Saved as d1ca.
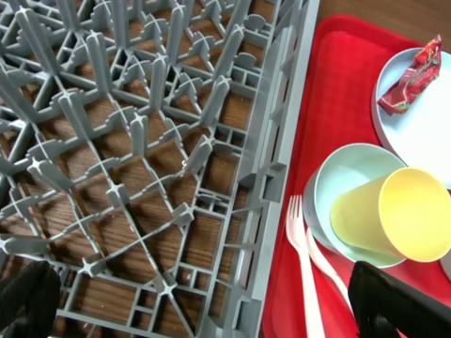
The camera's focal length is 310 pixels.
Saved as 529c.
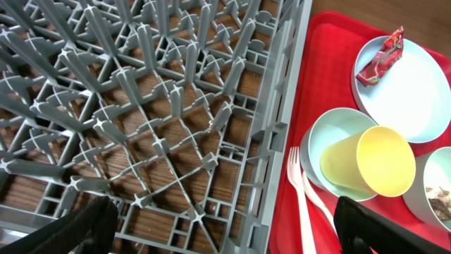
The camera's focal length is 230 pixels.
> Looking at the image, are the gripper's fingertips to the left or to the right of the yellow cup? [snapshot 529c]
Left.
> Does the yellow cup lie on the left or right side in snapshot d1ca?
Right.
